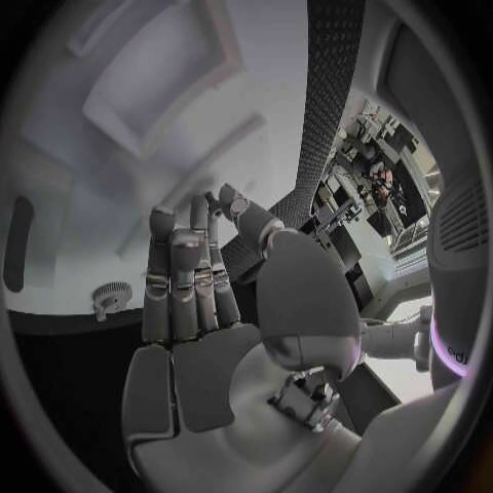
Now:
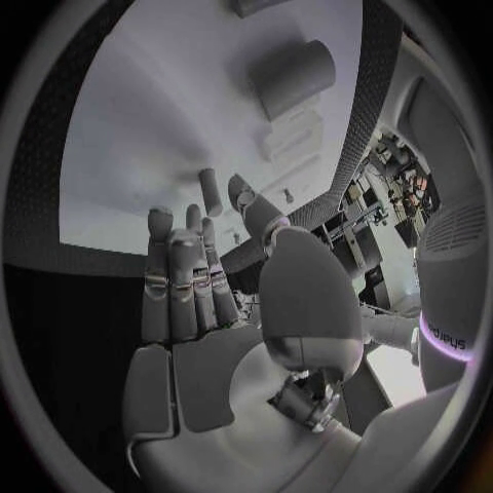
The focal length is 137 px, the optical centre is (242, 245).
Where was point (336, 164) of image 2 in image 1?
[297, 160]
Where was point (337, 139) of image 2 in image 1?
[291, 117]
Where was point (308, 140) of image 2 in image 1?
[235, 119]
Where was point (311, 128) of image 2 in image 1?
[234, 95]
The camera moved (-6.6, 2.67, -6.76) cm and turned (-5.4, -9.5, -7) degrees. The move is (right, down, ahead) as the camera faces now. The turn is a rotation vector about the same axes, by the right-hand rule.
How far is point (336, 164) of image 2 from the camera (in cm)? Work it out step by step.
In image 1: (297, 160)
Lens distortion: too large to triangulate
Depth by eye ≈ 21.5 cm
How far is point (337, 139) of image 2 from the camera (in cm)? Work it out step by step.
In image 1: (291, 117)
Lens distortion: too large to triangulate
Depth by eye ≈ 15.4 cm
